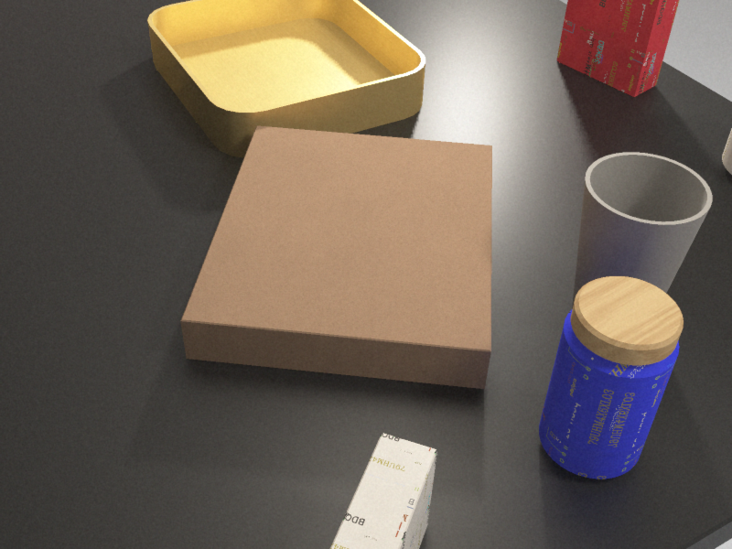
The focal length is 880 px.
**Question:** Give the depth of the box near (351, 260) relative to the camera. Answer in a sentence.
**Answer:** From the viewpoint of this photo, the box near (351, 260) is 600 mm away.

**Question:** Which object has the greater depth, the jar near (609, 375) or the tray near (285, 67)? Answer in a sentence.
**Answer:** Between the jar near (609, 375) and the tray near (285, 67), the greater distance from the camera belongs to the tray.

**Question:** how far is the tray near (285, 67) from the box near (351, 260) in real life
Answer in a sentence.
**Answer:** The 3D distance between the box near (351, 260) and the tray near (285, 67) comes to 342 mm.

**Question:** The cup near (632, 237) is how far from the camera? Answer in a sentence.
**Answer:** The distance from the camera to the cup near (632, 237) is 529 mm.

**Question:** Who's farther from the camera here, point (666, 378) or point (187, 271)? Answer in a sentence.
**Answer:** Out of point (666, 378) and point (187, 271), the one further from the camera is point (187, 271).

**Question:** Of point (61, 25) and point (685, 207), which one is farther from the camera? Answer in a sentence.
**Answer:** Of the two, point (685, 207) and point (61, 25), the farther is point (61, 25).

